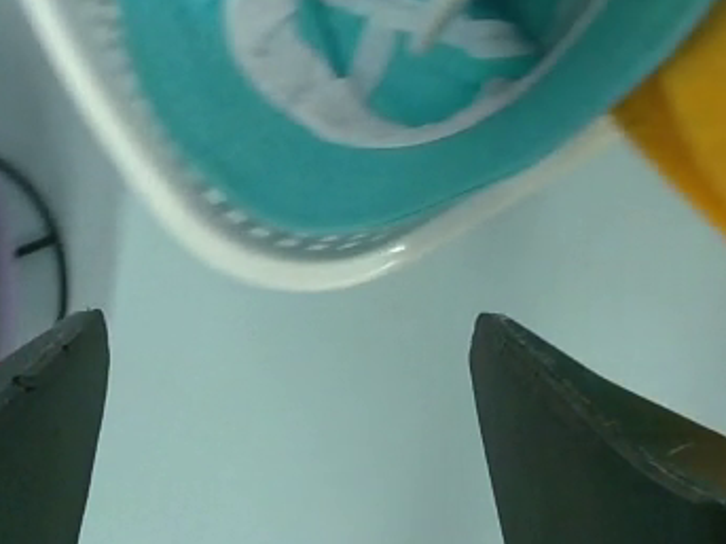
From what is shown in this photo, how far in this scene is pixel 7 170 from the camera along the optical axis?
41.6 cm

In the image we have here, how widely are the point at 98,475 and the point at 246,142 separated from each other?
0.690 ft

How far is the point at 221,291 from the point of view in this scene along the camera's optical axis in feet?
1.287

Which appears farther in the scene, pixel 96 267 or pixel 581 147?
pixel 96 267

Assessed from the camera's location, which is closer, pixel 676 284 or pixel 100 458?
pixel 676 284

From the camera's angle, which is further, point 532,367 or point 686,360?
point 686,360

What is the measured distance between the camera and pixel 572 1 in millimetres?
312

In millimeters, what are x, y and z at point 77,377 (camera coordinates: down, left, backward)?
(17, 45, -127)

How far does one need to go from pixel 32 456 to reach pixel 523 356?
6.8 cm

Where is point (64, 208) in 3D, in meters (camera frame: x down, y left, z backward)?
(-0.032, 0.153, -0.412)

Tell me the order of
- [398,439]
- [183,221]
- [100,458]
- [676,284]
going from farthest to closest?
[100,458]
[398,439]
[676,284]
[183,221]

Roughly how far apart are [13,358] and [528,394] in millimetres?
73

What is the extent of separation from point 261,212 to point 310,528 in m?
0.175

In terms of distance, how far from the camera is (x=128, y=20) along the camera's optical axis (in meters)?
0.324

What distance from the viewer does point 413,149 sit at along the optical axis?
0.293 m

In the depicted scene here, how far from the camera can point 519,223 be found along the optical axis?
35.1cm

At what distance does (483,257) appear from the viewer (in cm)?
35.6

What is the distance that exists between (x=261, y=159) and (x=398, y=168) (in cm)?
5.8

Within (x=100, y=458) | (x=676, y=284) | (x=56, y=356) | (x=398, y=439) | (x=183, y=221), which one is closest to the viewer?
(x=56, y=356)

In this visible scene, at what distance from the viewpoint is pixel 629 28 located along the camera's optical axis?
8.89 inches

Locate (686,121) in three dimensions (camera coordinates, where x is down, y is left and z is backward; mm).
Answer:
(-37, -79, -207)

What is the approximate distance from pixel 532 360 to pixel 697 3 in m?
0.130

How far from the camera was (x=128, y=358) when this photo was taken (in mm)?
412
